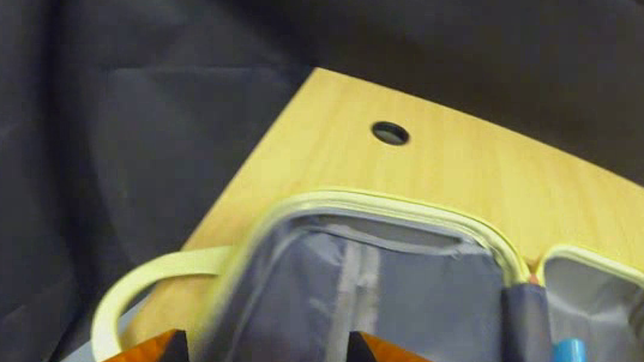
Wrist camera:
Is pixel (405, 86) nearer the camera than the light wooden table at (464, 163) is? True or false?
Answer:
False.
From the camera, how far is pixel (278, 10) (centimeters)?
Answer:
About 54.3 centimeters.
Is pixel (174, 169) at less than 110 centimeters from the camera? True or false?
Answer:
True.
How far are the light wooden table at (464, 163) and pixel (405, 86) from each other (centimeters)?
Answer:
Roughly 18.4 centimeters.
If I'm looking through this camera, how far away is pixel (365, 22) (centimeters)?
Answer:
Depth: 53.4 centimeters.
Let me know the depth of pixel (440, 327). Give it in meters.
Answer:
It's about 0.268 meters away.
